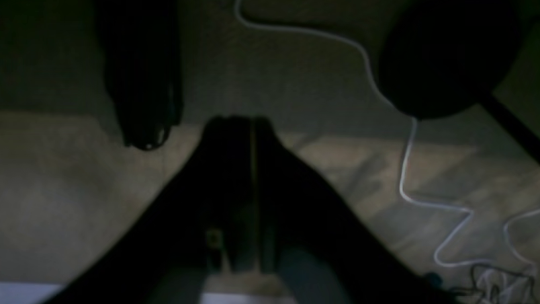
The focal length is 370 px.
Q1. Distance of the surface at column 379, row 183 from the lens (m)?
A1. 0.82

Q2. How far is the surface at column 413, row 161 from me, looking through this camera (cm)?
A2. 79

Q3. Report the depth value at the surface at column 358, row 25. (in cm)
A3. 60

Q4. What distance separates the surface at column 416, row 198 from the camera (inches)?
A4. 34

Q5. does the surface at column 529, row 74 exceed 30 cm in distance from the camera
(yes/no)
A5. Yes

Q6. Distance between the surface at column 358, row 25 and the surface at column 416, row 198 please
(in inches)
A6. 18

